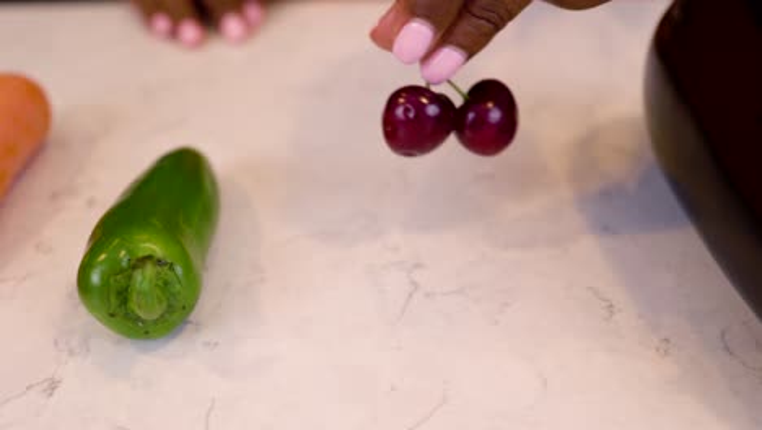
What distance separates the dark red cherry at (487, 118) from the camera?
0.472 meters
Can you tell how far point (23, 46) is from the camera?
0.621 meters
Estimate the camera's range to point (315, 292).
0.488 meters
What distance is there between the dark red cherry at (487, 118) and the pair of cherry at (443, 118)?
0.016 meters
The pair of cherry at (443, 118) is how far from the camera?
0.470 meters
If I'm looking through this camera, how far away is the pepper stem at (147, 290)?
0.450 meters
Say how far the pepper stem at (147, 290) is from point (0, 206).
0.106 meters
